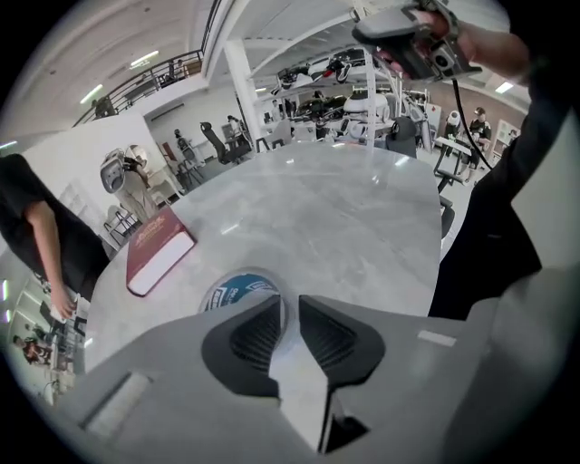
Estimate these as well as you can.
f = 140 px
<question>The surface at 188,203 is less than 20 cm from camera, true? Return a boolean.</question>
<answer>False</answer>
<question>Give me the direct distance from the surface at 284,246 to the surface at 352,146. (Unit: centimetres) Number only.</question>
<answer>54.1</answer>
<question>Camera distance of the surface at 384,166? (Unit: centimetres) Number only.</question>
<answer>33.1</answer>
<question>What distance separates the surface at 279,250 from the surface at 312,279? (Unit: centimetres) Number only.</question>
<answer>6.7</answer>
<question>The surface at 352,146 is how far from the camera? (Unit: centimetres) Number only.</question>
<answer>48.9</answer>
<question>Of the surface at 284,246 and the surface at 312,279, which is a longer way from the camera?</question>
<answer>surface at 284,246</answer>
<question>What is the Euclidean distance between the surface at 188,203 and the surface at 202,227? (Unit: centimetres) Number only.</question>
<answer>20.2</answer>
